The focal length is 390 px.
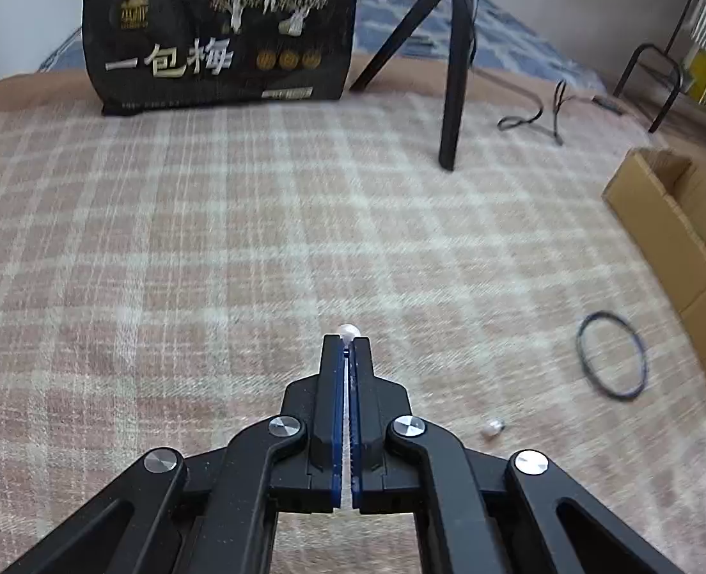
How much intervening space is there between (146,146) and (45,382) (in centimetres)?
19.6

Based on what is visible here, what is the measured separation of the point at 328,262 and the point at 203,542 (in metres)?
0.194

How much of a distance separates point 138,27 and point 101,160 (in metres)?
0.114

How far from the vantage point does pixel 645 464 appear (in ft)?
0.612

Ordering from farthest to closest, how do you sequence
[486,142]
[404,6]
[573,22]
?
[573,22] > [404,6] > [486,142]

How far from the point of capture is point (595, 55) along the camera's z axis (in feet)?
5.022

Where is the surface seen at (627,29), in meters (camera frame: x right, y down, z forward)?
(1.489, -1.310, 1.375)

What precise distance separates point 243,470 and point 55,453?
14.9 cm

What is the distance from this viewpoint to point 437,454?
0.073 m

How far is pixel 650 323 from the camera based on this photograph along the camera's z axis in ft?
0.832

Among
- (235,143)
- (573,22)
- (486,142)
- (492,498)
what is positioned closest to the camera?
(492,498)

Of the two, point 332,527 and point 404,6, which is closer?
point 332,527

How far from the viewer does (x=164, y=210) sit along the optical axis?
232 millimetres

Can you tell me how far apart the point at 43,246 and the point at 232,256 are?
0.434 ft

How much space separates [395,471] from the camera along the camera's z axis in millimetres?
73

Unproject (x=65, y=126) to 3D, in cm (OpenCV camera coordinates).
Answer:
(-25.8, -13.7, 26.1)

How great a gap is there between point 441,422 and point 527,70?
24.15 inches

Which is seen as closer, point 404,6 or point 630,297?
point 630,297

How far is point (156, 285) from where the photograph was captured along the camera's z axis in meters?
0.202

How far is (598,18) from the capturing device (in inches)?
52.44

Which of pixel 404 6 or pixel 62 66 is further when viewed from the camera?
pixel 404 6

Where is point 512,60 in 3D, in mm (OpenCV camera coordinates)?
(282, -384, 561)

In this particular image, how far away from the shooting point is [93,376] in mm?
165
